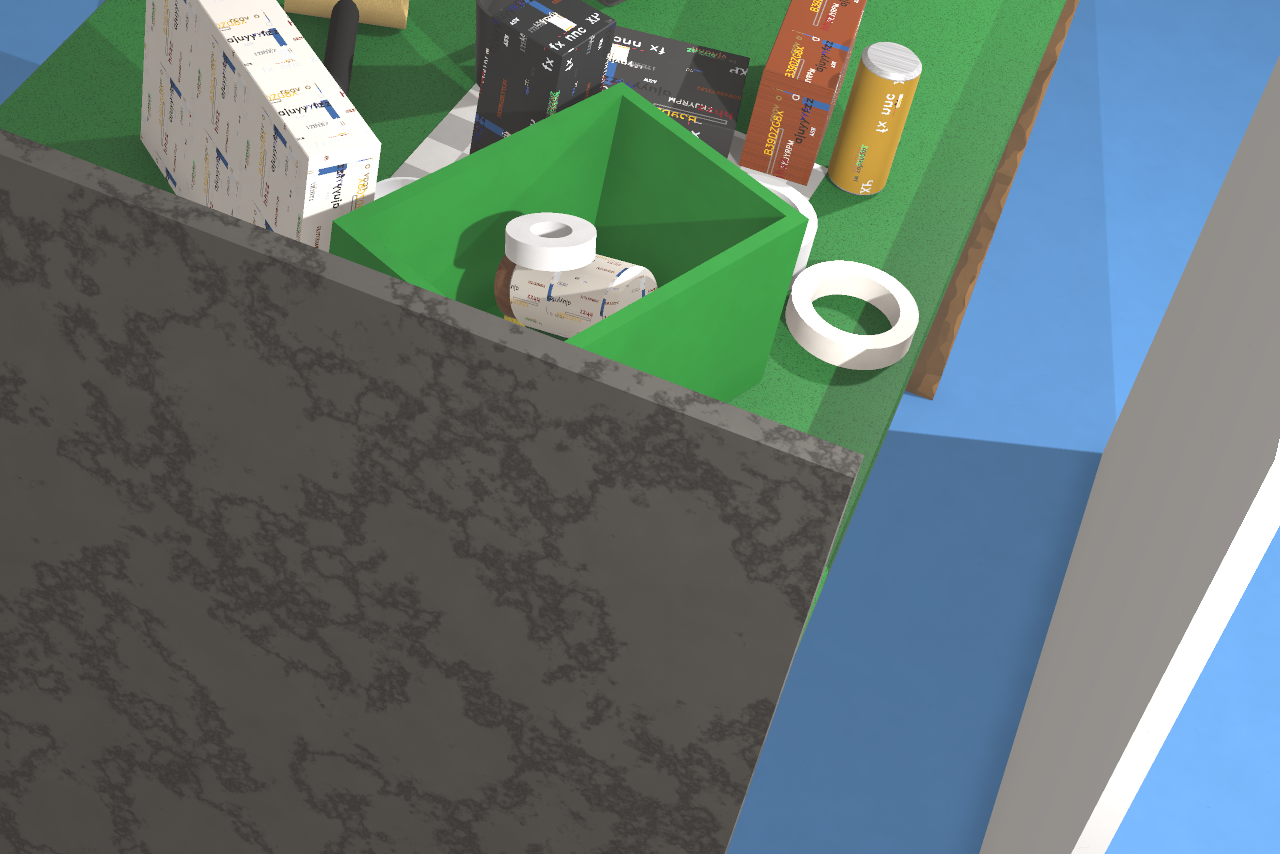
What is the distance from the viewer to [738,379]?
6.208 feet

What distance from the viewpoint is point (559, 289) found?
1.791 metres

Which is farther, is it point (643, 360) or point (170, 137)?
point (170, 137)

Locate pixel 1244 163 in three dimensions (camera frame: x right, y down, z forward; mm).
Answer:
(622, -271, 2470)

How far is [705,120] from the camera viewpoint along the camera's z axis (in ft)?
6.911

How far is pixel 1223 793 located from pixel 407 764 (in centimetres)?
130.9

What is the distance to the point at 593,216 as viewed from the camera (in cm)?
196.1

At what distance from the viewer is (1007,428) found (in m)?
2.976

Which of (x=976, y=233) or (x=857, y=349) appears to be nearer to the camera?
(x=857, y=349)

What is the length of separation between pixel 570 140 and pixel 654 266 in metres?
0.138

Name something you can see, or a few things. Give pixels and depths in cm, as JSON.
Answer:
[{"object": "box", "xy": [252, 118], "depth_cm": 177.2}]

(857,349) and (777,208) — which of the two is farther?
(857,349)

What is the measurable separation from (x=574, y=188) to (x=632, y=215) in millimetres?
54

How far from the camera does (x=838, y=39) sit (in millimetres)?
2099

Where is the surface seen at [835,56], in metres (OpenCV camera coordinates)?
(0.169, -0.321, 2.080)

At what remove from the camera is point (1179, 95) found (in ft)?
11.711

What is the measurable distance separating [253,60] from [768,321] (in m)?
0.440

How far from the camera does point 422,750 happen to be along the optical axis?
1.573 metres
